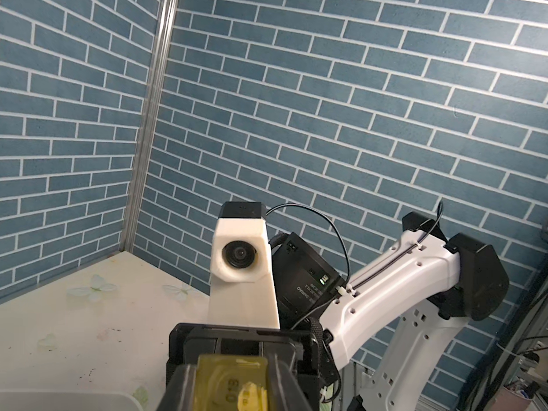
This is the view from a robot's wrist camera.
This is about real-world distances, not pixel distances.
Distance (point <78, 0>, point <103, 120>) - 0.242 metres
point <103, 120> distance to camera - 0.685 metres
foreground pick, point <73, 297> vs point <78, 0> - point <78, 0>
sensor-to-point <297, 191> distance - 0.772 metres
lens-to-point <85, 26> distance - 0.559 metres
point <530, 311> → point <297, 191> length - 0.522 metres
